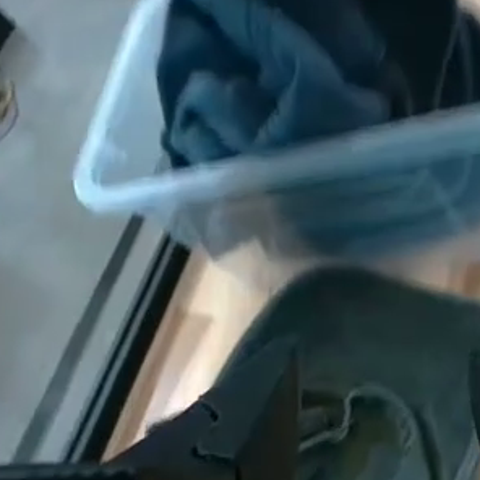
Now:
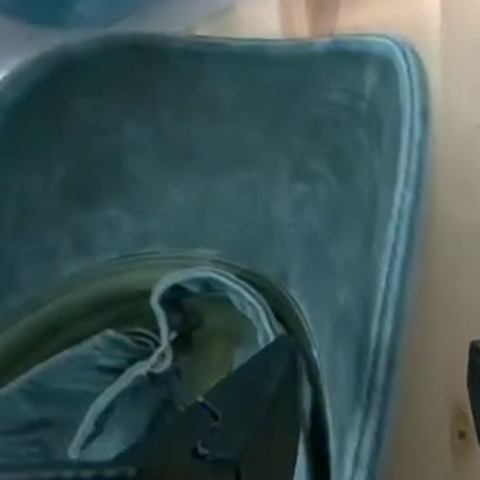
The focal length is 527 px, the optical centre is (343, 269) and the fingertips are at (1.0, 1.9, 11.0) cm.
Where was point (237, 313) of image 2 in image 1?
[386, 420]
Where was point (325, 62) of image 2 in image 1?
[463, 310]
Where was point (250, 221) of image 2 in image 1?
[405, 375]
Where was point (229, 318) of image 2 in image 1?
[377, 424]
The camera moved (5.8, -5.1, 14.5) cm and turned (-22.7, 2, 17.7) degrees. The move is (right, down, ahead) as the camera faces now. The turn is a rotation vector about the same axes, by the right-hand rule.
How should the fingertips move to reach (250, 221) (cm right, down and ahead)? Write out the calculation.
Match in image 1: (405, 375)
Lens distortion: small
Without the rotation = (405, 375) rotated by (22.7, -2, -17.7) degrees = (384, 145)
Parallax in x = 384 - 250 = 134 px
Pixels from centre = 384 - 343 = 41 px
Depth = (focal length * move right - pixels from centre * move ahead) / parallax = (527 * 5.8 - 41 * 14.5) / 134 = (3056.6 - 594.5) / 134 = 2462.1 / 134 = 18.4 cm
Right of the camera = (x - centre x) * depth / focal length = (250 - 343) * 18.4 / 527 = -3.2 cm
Down from the camera = (y - centre y) * depth / focal length = (221 - 269) * 18.4 / 527 = -1.7 cm
From the fingertips = (right, down, depth) - fingertips = (-3.2, -1.7, 18.4) - (1.0, 1.9, 11.0) = (-4.2, -3.6, 7.4) cm
Would the fingertips close on that exact spot? no
